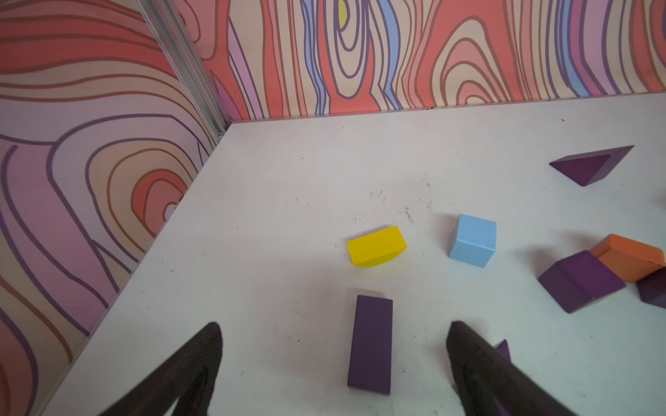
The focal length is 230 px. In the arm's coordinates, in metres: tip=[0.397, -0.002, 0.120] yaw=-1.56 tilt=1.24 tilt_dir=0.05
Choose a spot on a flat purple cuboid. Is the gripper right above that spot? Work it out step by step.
Flat purple cuboid: pixel (370, 343)
Spot straight below the gripper: (349, 381)
Error right in the picture ~ 0.016 m
Error up in the picture ~ 0.022 m
Picture right, in the arm's axes = (cos(yaw), sin(yaw)) = (cos(-1.56), sin(-1.56)) = (0.011, -1.000)
Picture up, in the arm's axes = (-sin(yaw), cos(yaw)) = (1.000, 0.011)
Move = error right * picture right + error up * picture up = 0.016 * (0.011, -1.000) + 0.022 * (1.000, 0.011) = (0.022, -0.016) m
New position = tip + move = (0.397, -0.002) + (0.022, -0.016) = (0.419, -0.018) m
Distance to move = sqrt(0.022**2 + (-0.016)**2) = 0.027 m
Lined up (within 0.02 m)? 0.027 >= 0.02, so no
